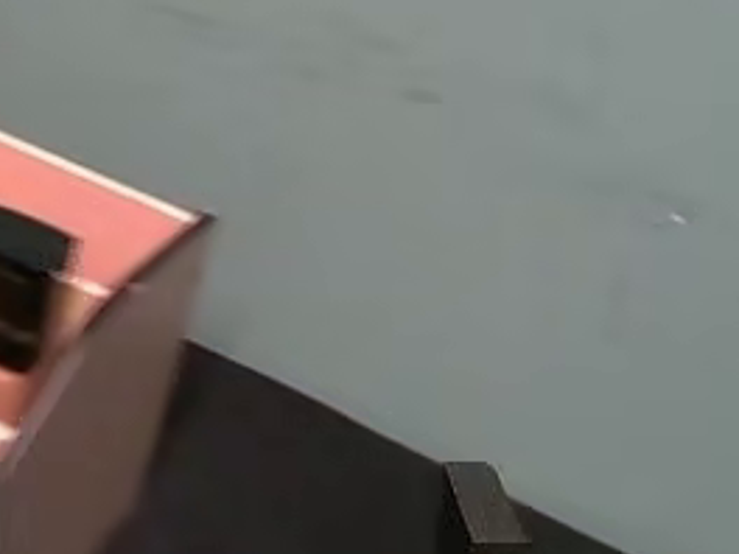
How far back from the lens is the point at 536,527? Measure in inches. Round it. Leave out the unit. 21
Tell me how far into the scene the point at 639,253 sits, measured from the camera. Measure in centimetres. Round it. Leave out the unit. 51
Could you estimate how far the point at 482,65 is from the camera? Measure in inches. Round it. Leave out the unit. 20
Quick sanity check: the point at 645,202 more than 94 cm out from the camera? no
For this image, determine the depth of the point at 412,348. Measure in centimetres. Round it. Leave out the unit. 56
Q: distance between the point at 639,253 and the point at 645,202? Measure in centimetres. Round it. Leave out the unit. 2
